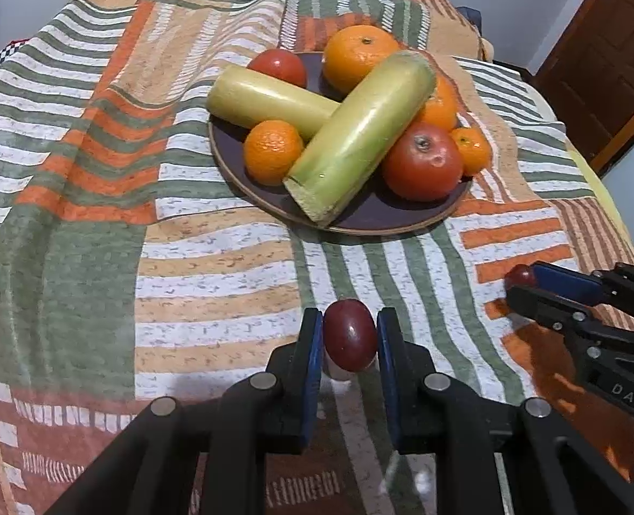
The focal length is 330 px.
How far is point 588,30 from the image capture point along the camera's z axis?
3.555 feet

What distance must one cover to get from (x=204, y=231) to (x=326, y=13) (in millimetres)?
333

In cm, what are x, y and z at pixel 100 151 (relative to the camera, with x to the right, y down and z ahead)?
(-15.1, -6.9, 18.4)

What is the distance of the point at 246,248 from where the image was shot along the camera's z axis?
168mm

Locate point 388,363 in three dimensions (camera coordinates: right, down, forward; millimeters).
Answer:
(19, 30, 88)

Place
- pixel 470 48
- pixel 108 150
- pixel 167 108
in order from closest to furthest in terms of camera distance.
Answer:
1. pixel 108 150
2. pixel 167 108
3. pixel 470 48

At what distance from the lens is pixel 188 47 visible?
0.857 ft

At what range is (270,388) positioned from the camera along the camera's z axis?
8.0 centimetres

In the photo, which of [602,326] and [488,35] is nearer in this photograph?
[602,326]

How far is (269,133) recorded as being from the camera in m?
0.17

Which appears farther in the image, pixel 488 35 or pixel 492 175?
pixel 488 35

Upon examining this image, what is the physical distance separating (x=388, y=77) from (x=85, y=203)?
19.5 cm

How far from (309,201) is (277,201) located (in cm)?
3.0

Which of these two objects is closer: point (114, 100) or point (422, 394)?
point (422, 394)

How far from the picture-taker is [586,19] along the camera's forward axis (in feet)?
3.46

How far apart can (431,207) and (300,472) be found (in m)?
0.16

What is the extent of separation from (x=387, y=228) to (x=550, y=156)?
0.831ft

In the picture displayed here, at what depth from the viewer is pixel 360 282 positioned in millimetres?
171

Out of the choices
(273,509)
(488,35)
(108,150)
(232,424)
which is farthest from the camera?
(488,35)

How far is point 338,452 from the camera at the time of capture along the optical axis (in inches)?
4.95

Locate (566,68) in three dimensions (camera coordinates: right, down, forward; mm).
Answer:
(1512, -1153, 1353)

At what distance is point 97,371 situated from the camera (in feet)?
0.41

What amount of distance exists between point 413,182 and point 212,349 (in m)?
0.14
